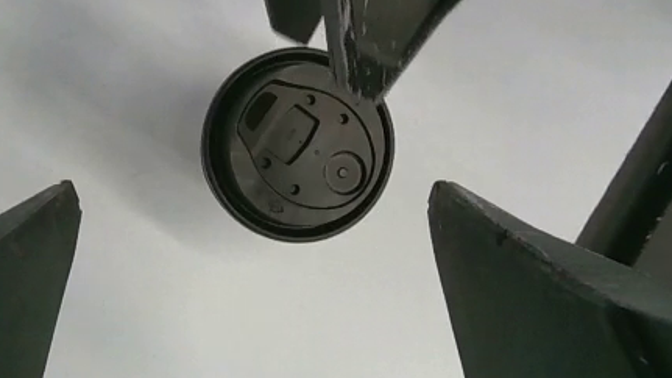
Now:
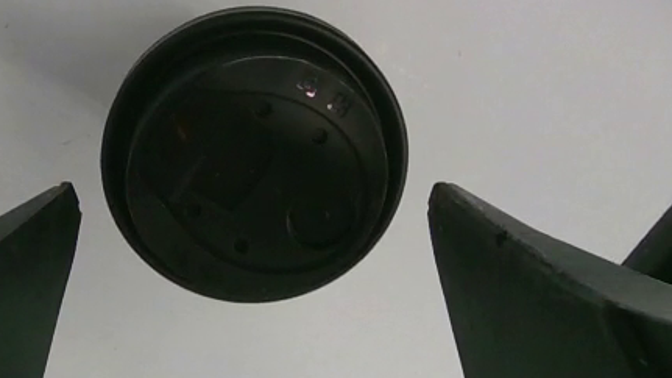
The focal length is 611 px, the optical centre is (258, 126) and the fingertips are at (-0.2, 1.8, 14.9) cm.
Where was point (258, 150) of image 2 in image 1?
[306, 125]
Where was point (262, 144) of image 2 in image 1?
[309, 121]
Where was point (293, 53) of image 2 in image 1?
[327, 67]
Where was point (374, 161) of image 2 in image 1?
[377, 138]
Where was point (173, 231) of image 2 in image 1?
[252, 176]
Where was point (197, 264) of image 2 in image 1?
[267, 200]
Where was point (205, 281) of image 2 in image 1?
[270, 214]
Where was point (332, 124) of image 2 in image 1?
[351, 110]
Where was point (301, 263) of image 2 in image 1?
[333, 204]
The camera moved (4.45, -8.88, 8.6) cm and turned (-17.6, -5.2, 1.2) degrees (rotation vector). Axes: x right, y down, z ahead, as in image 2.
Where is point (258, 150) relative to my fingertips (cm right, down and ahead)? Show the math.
Match in image 1: (306, 125)
Lens distortion: small
Without the rotation = (306, 125) rotated by (17.6, 5.2, -1.2) degrees = (365, -72)
Shift in y = -72 - 150 = -222 px
Pixels from centre = -72 - 126 = -198 px
Depth = (focal length * move down - pixels from centre * move ahead) / shift = (611 * (-8.88) - (-198) * 8.6) / (-222) = (-5425.68 - (-1702.8)) / (-222) = -3722.88 / (-222) = 16.8 cm
Right of the camera = (x - centre x) * depth / focal length = (258 - 258) * 16.8 / 611 = 0.0 cm
Down from the camera = (y - centre y) * depth / focal length = (150 - 126) * 16.8 / 611 = 0.7 cm
Offset = (right, down, depth) - fingertips = (0.0, 0.7, 16.8) - (-0.2, 1.8, 14.9) = (0.2, -1.1, 1.9) cm
Between the fingers? no
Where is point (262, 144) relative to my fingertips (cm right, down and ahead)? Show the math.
Match in image 1: (309, 121)
Lens distortion: small
Without the rotation = (309, 121) rotated by (17.6, 5.2, -1.2) degrees = (368, -77)
Shift in y = -77 - 144 = -221 px
Pixels from centre = -77 - 126 = -203 px
Depth = (focal length * move down - pixels from centre * move ahead) / shift = (611 * (-8.88) - (-203) * 8.6) / (-221) = (-5425.68 - (-1745.8)) / (-221) = -3679.88 / (-221) = 16.7 cm
Right of the camera = (x - centre x) * depth / focal length = (262 - 258) * 16.7 / 611 = 0.1 cm
Down from the camera = (y - centre y) * depth / focal length = (144 - 126) * 16.7 / 611 = 0.5 cm
Offset = (right, down, depth) - fingertips = (0.1, 0.5, 16.7) - (-0.2, 1.8, 14.9) = (0.3, -1.3, 1.8) cm
Between the fingers? no
